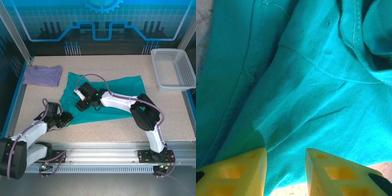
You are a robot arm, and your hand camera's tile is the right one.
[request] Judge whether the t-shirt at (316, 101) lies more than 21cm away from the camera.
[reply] No.
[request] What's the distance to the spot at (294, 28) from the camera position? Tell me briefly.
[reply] That's 7.5cm.
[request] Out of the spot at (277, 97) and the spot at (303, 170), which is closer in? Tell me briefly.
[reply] Closer: the spot at (277, 97)
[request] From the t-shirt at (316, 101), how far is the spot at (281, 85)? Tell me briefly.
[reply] ~3.0cm
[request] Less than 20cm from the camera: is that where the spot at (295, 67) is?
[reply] Yes.
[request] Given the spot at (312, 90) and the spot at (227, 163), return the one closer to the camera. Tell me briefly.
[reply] Going with the spot at (227, 163).
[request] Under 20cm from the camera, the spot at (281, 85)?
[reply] Yes.
